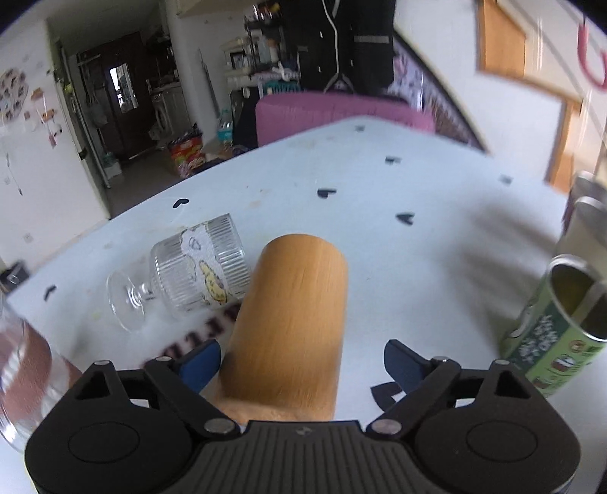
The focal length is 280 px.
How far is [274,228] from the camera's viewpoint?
12.90 inches

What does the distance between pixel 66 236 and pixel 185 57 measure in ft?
5.77

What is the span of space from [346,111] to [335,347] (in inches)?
31.37

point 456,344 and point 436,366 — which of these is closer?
point 436,366

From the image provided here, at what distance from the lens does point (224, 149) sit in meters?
2.03

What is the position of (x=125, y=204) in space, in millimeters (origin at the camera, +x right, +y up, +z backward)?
(-1667, 682, -2213)

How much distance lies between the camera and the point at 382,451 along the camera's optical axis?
51 millimetres

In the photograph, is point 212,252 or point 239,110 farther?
point 239,110

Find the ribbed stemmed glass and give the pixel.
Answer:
(190, 274)

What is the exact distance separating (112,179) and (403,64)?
3601mm

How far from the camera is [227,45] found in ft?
4.37

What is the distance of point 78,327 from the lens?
0.809 ft

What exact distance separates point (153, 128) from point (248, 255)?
4151mm

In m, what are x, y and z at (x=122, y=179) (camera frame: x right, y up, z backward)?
(-2.156, 1.165, -2.744)

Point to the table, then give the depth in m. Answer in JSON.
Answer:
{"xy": [436, 247], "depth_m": 0.278}

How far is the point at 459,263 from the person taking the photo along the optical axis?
258mm

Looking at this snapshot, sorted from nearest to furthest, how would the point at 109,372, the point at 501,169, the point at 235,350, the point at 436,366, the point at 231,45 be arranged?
the point at 109,372 < the point at 436,366 < the point at 235,350 < the point at 501,169 < the point at 231,45

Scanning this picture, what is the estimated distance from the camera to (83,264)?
1.088 feet

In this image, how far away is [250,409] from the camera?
109mm
